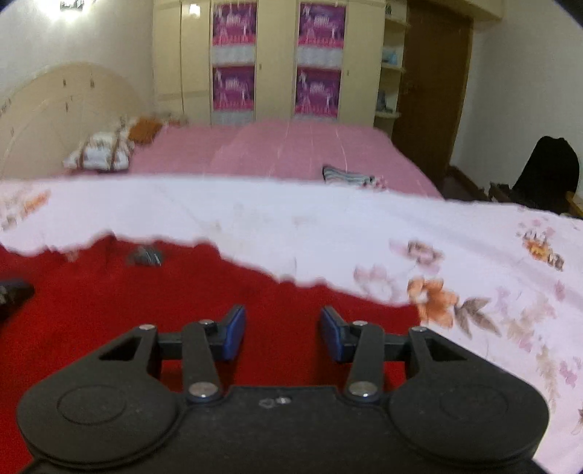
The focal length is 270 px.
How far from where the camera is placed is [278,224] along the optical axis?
0.29 meters

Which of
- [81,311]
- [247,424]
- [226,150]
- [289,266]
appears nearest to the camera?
[247,424]

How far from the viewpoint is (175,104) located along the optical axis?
6.971 ft

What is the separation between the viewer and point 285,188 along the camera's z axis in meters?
0.35

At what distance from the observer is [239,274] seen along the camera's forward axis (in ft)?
0.67

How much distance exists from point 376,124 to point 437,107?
2.670 feet

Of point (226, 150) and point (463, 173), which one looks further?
point (463, 173)

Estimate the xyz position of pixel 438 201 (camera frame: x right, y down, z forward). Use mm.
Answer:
(229, -69, 353)

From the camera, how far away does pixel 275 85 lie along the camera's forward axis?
2027 mm

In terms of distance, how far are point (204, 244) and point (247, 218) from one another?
0.08 meters

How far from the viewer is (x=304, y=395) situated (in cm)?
5.6

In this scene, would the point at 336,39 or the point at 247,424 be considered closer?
the point at 247,424

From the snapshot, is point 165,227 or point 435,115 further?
point 435,115

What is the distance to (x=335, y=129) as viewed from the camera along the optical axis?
153.0 cm

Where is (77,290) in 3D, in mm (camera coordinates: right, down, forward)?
(-169, 35, 170)

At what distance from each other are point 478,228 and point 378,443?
0.36m

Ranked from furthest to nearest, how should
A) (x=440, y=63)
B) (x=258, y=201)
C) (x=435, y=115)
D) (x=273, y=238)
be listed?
(x=435, y=115), (x=440, y=63), (x=258, y=201), (x=273, y=238)

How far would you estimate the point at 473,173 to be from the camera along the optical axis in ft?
7.84

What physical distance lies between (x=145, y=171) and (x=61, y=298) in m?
1.16

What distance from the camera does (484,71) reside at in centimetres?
180.3

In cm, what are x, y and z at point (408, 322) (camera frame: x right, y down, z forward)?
(8.0, 4.9, 15.9)

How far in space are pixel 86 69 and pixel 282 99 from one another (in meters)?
1.62

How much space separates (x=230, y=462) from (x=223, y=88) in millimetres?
2542
